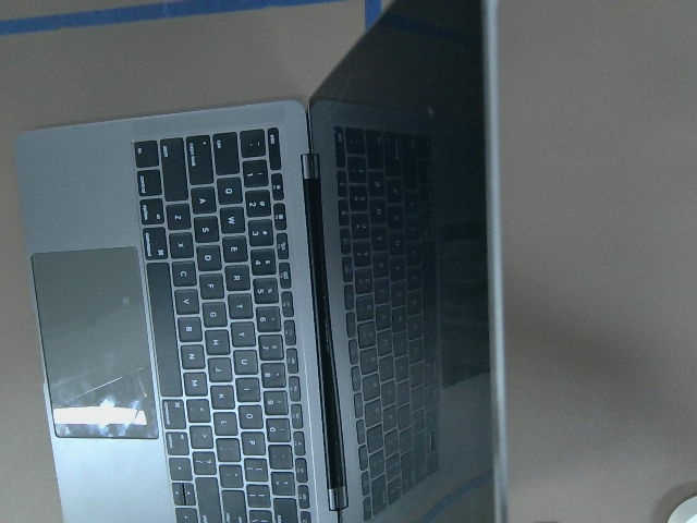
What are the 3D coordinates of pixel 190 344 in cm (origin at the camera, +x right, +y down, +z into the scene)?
(-10.9, 5.6, 34.9)

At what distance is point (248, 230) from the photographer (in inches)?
13.07

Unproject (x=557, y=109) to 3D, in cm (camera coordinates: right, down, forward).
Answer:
(12.3, -9.1, 29.7)

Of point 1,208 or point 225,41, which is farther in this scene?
point 1,208

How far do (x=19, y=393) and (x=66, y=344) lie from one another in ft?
0.224

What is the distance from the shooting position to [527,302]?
1.030 ft

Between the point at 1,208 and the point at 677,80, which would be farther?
the point at 1,208

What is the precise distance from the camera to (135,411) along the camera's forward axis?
1.190ft

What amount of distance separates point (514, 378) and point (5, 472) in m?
0.400

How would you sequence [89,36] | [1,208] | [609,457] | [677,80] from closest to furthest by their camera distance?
[677,80]
[609,457]
[89,36]
[1,208]

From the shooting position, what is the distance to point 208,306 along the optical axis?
34.3 cm

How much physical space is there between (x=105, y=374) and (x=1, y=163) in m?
0.172

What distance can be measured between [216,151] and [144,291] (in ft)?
0.359

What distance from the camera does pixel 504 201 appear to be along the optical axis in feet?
1.015

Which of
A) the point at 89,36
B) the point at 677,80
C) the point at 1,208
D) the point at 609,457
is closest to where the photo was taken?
the point at 677,80

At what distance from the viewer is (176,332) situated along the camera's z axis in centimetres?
35.0

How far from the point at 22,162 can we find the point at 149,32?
0.132 m

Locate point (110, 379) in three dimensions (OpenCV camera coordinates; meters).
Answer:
(-0.171, 0.084, 0.364)

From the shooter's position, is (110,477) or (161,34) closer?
(161,34)

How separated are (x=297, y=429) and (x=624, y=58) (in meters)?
0.305

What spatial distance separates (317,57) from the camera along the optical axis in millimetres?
319

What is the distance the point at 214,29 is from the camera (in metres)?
0.329

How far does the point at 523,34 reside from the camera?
0.296 metres
